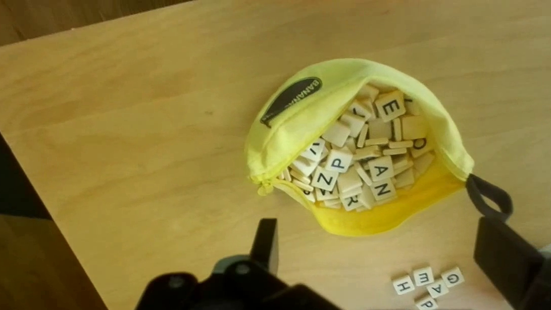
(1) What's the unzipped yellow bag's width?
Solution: 14.8 cm
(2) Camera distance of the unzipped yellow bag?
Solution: 26.4 cm
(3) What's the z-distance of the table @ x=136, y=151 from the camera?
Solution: 31.6 cm
